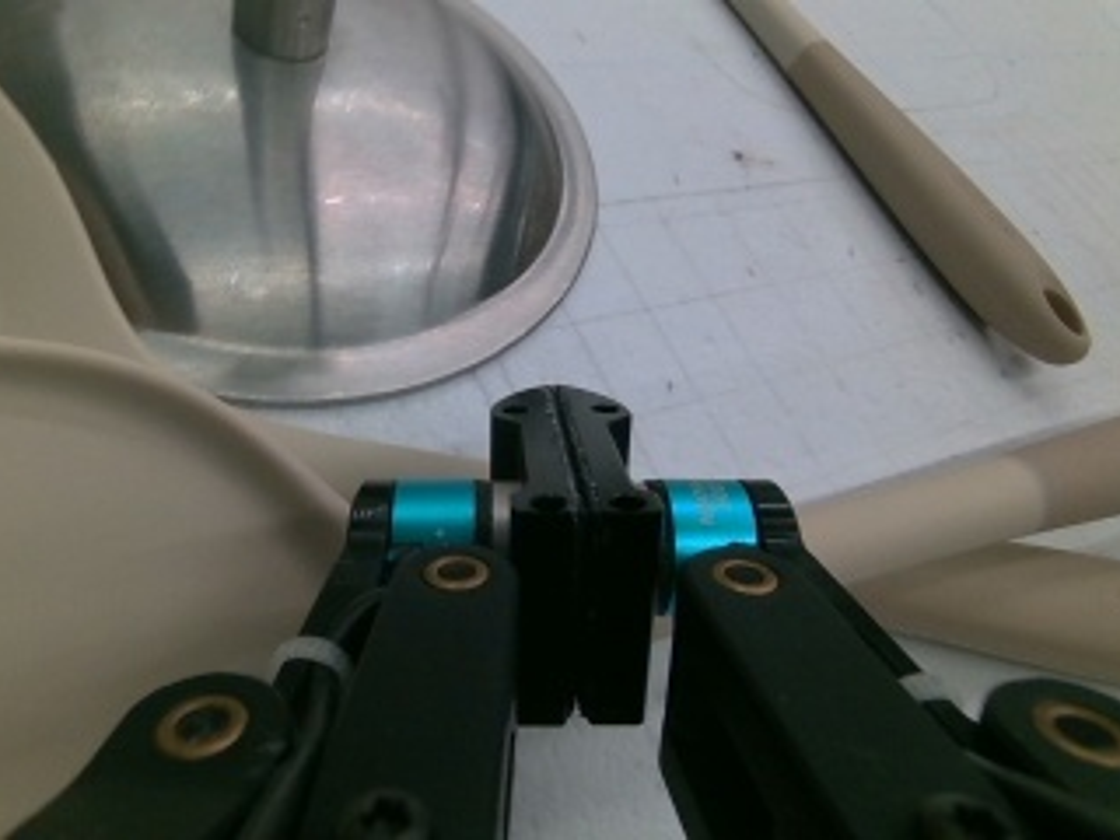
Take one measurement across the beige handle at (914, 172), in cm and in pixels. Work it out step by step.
Physical size ≈ 2.0 cm
Opposite edges: (884, 199), (939, 151)
Size in pixels = √((939 - 884)² + (199 - 151)²) = 73 px
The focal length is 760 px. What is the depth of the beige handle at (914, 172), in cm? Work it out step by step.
Depth = focal length × physical size / size in pixels = 760 × 2.0 / 73 = 20.8 cm
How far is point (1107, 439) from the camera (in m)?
0.144
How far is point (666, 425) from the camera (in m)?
0.153
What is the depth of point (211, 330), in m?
0.130
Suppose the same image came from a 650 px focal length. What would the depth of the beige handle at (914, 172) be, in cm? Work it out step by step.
Depth = focal length × physical size / size in pixels = 650 × 2.0 / 73 = 17.8 cm
